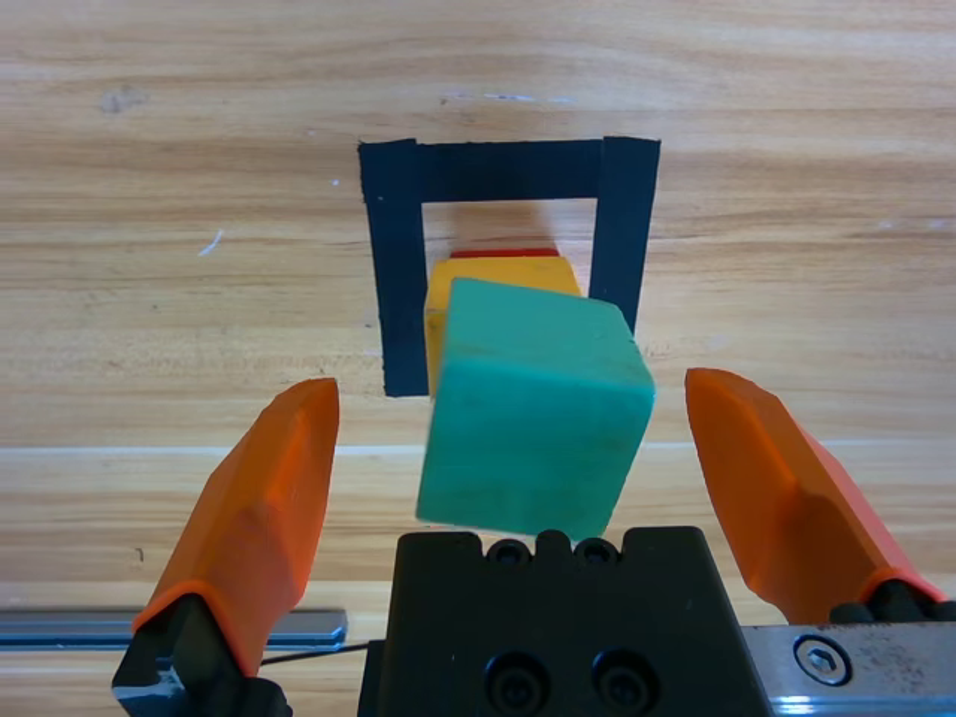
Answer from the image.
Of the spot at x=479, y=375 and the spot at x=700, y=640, the spot at x=700, y=640 is higher.
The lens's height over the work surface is 20.9 cm.
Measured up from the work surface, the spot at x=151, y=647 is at 16.4 cm.
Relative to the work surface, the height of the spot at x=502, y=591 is 16.5 cm.
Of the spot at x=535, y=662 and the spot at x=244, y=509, the spot at x=244, y=509 is lower.
